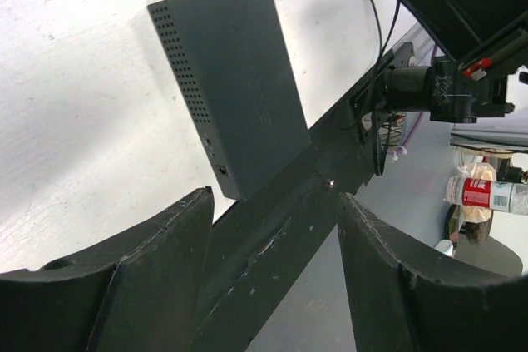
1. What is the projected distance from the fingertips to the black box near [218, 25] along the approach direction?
0.150 m
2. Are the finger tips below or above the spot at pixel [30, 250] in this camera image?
above
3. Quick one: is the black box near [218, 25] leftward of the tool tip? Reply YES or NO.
YES
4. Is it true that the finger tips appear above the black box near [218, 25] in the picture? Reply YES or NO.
NO
